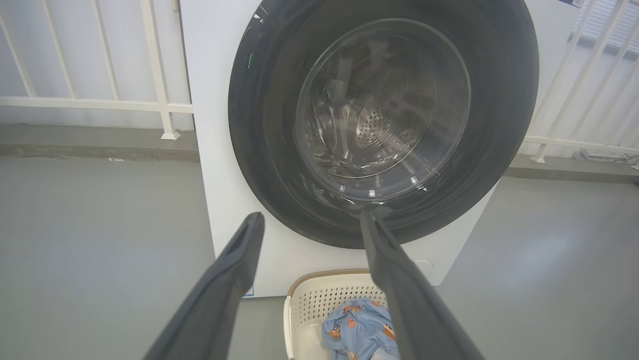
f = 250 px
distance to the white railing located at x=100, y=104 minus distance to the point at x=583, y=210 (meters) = -0.18
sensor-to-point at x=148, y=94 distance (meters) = 0.99
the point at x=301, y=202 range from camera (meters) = 0.42
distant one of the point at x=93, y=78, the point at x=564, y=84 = point at x=564, y=84
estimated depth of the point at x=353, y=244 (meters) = 0.48
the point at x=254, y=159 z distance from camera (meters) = 0.36
